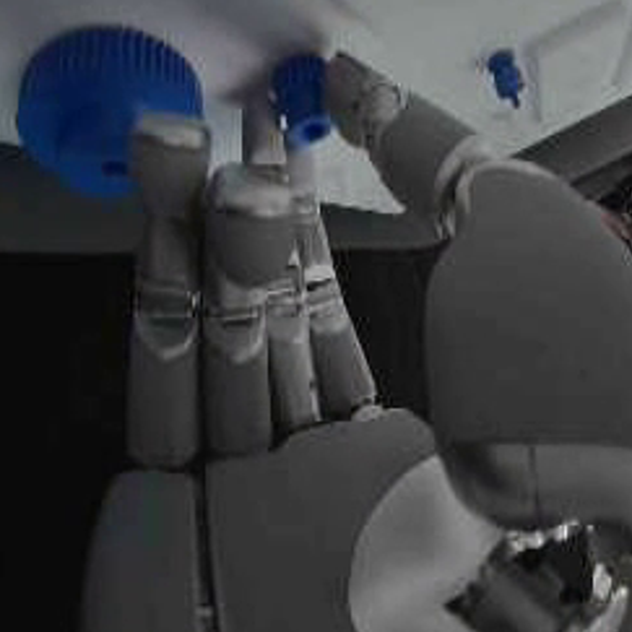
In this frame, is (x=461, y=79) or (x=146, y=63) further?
(x=461, y=79)

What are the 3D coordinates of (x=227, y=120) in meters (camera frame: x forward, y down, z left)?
(0.130, -0.060, 0.037)

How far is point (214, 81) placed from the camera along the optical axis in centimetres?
10.7

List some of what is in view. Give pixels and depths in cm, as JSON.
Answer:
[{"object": "small blue peg", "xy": [297, 87], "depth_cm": 10.4}, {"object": "large blue ribbed knob", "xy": [110, 102], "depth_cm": 8.1}]

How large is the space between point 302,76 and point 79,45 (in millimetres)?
69

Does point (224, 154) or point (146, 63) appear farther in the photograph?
point (224, 154)

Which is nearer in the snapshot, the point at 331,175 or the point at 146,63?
the point at 146,63

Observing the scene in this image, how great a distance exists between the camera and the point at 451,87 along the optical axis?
0.464ft

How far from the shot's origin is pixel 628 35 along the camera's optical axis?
0.11 metres

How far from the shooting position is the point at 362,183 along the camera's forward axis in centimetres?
23.4

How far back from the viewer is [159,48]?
0.08 m

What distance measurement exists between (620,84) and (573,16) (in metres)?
0.13

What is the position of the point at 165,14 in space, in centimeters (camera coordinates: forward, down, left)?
(7.6, -6.1, 4.4)

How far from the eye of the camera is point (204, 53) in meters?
0.09

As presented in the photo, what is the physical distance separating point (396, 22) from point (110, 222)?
196 mm

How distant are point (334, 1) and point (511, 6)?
6.8 cm

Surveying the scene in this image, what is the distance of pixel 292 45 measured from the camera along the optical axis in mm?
99

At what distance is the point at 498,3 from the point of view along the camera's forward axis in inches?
3.51
